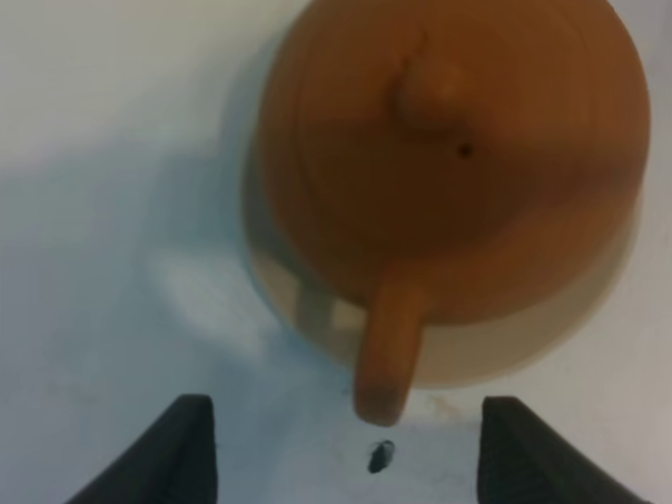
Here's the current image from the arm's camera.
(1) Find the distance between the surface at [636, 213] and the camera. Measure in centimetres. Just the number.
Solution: 18.1
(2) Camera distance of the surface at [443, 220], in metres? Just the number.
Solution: 0.135
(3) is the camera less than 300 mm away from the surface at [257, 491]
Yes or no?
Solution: yes
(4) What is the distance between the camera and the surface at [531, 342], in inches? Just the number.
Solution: 6.9
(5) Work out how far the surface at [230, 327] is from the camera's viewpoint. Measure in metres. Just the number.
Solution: 0.194
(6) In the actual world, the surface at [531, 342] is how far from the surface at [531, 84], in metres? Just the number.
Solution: 0.071
